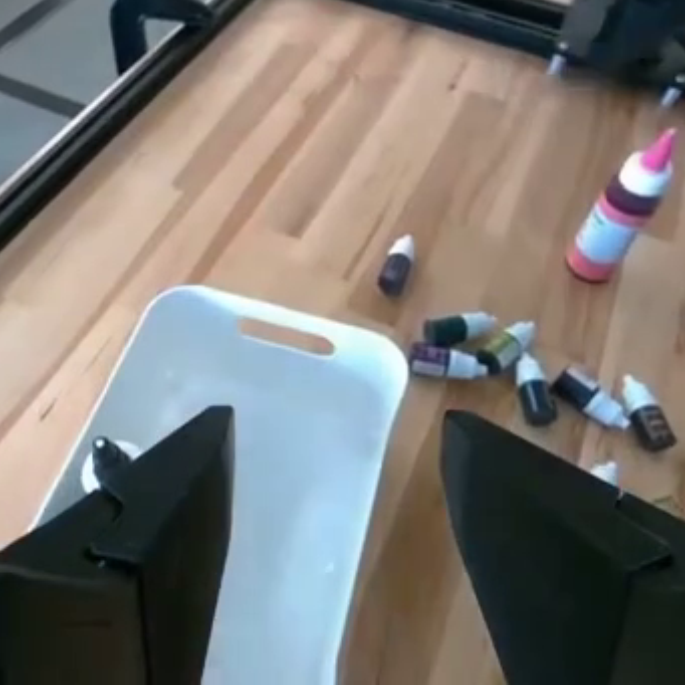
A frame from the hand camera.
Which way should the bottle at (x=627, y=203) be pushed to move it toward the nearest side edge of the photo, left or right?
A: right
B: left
A
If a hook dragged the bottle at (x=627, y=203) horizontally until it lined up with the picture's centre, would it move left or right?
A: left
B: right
A
